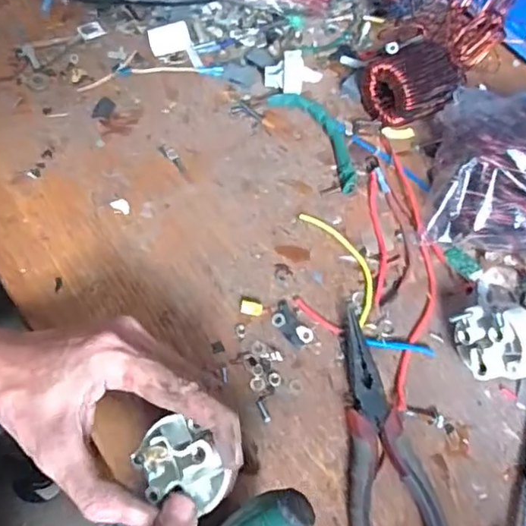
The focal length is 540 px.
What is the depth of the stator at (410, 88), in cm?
44.4
